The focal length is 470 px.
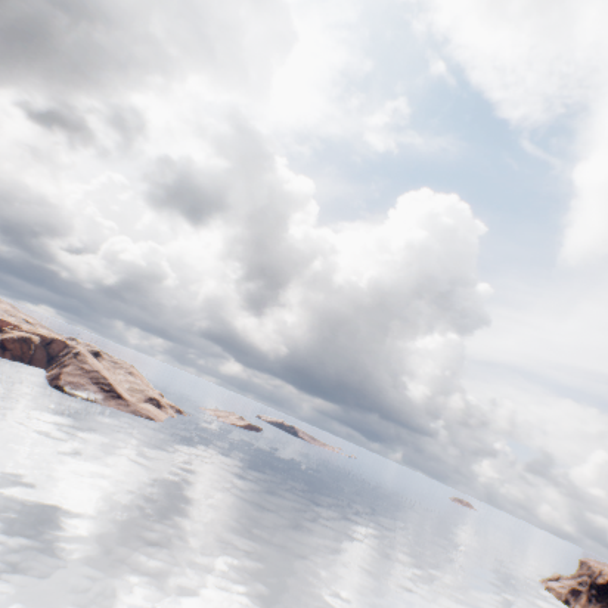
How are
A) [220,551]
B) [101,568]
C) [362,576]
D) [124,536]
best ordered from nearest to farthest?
1. [101,568]
2. [124,536]
3. [220,551]
4. [362,576]

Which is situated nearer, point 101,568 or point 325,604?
point 101,568

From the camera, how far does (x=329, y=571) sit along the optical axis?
68.8 meters

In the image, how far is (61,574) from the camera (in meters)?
41.2

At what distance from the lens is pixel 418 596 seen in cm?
7352

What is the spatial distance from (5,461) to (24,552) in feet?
76.6

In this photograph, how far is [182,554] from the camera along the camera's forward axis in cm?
5490

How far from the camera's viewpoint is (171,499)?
7284 cm

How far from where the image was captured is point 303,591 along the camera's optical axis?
5801 cm

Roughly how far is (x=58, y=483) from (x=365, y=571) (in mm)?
48231

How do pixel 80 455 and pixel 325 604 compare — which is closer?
pixel 325 604

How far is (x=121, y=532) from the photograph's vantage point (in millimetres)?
54412

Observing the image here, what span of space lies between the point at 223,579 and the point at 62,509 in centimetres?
1964

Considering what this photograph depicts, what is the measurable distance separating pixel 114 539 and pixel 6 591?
1615 cm

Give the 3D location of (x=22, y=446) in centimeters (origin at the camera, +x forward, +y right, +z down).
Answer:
(6986, -4001, 2072)

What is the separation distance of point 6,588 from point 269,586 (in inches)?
1136

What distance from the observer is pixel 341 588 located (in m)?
64.1

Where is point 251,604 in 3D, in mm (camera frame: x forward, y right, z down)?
(49276, -5299, 31753)

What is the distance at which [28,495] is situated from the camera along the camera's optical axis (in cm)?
5449

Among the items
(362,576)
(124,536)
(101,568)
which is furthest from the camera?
(362,576)

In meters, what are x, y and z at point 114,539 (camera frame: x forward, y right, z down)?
(51.84, -20.29, 25.69)

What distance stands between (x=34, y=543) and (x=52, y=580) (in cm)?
624
